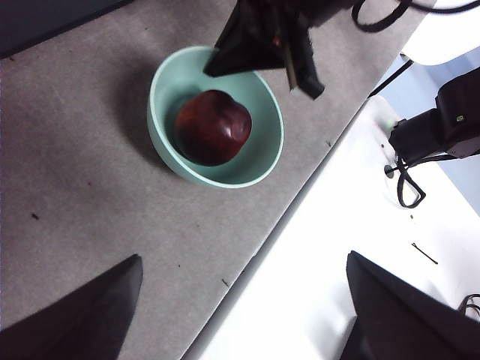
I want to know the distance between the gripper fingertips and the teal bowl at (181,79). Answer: 0.225 m.
